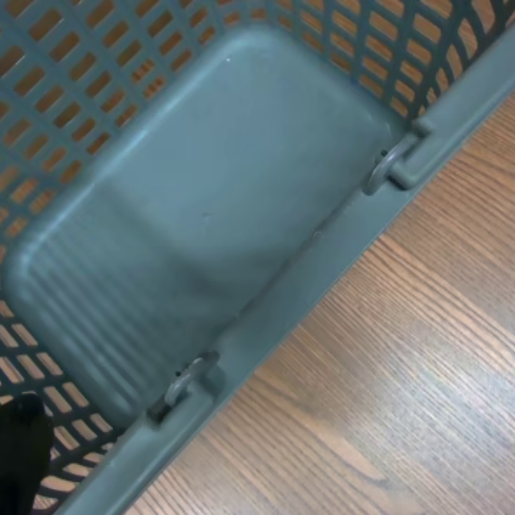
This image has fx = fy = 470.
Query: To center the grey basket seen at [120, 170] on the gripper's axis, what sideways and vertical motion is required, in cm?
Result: left: 15.5, down: 4.8
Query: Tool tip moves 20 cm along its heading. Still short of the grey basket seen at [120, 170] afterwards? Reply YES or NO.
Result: YES.
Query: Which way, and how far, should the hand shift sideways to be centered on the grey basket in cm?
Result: left: 15.5
